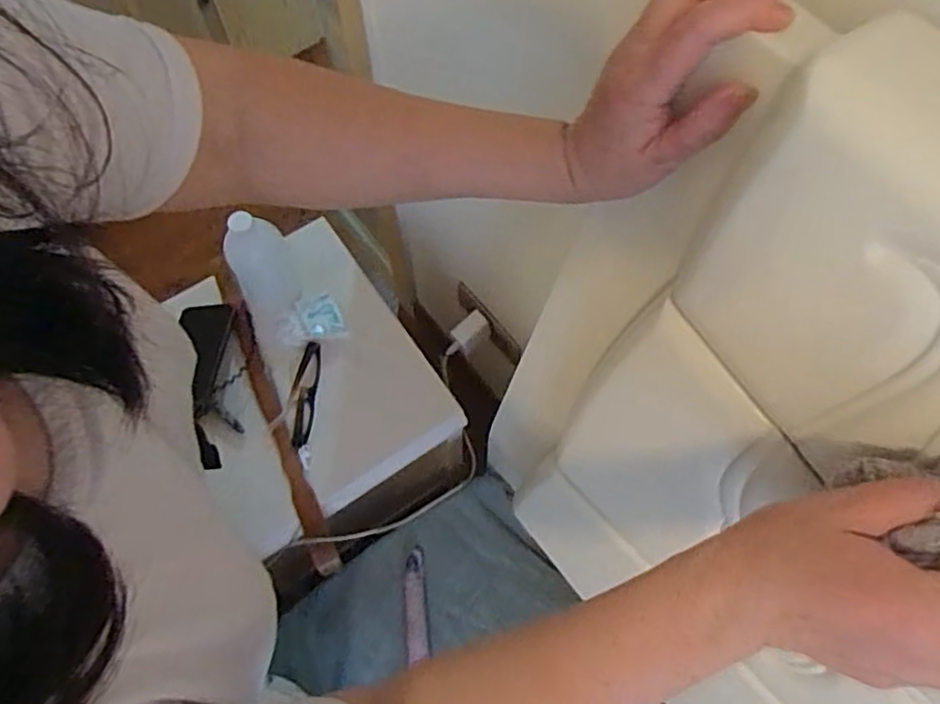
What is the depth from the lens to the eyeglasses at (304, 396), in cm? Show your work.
Opposite edges: (312, 341), (296, 450)
Actual size parallel to the image plane ≈ 14.3 cm
Apparent size = √((312 - 296)² + (450 - 341)²) = 110 px
Focal length ≈ 660 px
Depth = focal length · actual size / apparent size = 660 · 14.3 / 110 = 85.8 cm
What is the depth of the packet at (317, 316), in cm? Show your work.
Opposite edges: (279, 332), (344, 319)
Actual size parallel to the image plane ≈ 8.9 cm
Apparent size = √((344 - 279)² + (332 - 319)²) = 66 px
Depth = focal length · actual size / apparent size = 660 · 8.9 / 66 = 89.0 cm
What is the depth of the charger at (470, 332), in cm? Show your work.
Opposite edges: (446, 354), (486, 317)
Actual size parallel to the image plane ≈ 8.4 cm
Apparent size = √((486 - 446)² + (354 - 317)²) = 54 px
Depth = focal length · actual size / apparent size = 660 · 8.4 / 54 = 102.7 cm
